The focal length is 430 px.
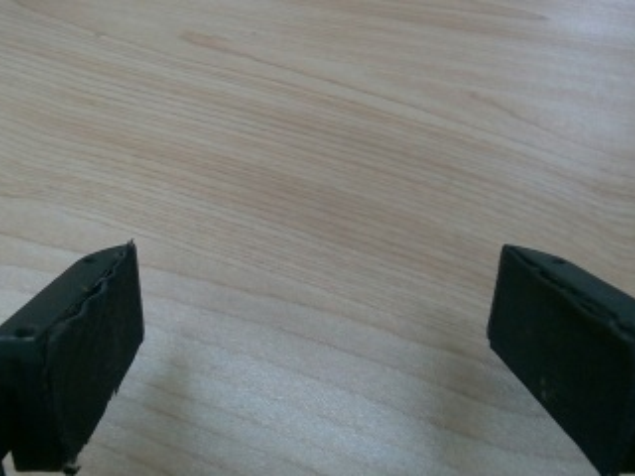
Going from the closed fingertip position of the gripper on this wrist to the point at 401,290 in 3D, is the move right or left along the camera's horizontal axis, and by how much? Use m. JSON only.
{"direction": "right", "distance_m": 0.025}

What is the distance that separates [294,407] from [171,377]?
0.03 metres

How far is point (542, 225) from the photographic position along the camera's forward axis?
0.14m

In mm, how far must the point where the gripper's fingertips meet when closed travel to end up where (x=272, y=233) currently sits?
23

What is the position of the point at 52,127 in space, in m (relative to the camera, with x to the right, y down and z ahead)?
(-0.095, -0.040, 0.146)

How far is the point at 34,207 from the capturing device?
0.13 meters

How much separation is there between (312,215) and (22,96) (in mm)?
121

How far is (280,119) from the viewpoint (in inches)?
6.07

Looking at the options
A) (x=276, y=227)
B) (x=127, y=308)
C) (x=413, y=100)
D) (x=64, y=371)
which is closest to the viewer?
(x=64, y=371)

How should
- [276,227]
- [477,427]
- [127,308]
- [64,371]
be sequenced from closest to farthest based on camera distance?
[64,371] < [127,308] < [477,427] < [276,227]

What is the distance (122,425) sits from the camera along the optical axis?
0.327 feet

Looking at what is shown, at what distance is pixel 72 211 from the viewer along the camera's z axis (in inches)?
5.09

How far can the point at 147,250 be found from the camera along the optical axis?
12.4 cm

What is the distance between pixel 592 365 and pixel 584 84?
0.466 feet

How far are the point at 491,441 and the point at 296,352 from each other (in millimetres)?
50

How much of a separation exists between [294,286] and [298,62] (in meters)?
0.10

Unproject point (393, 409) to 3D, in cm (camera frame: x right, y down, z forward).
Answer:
(1.8, 4.2, 10.7)

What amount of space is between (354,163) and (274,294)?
54mm

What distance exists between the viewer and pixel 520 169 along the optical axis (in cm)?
14.9

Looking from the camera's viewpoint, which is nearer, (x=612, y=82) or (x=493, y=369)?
(x=493, y=369)

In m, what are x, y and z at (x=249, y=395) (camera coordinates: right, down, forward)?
(-0.017, 0.039, 0.106)

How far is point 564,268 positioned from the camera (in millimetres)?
82

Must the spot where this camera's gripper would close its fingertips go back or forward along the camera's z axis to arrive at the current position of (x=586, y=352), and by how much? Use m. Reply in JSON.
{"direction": "back", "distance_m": 0.042}

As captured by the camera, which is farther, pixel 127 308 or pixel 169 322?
pixel 169 322

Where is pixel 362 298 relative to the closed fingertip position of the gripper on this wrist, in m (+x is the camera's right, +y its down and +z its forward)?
(0.013, 0.010, 0.009)

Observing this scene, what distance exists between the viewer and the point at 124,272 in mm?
79

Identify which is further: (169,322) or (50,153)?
(50,153)
